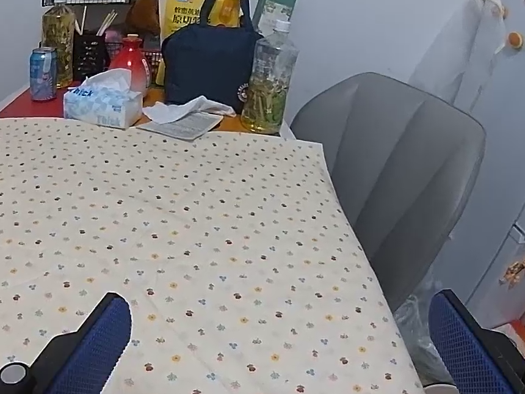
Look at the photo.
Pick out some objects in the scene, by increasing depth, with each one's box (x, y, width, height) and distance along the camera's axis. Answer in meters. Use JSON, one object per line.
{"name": "tissue pack", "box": [63, 70, 79, 58], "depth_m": 0.617}
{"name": "blue drink can", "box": [29, 47, 28, 54], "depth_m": 0.654}
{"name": "plastic bottle", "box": [241, 20, 58, 114], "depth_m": 0.701}
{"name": "red bottle", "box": [109, 34, 41, 61], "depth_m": 0.723}
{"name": "gray chair", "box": [291, 73, 194, 237], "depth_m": 0.804}

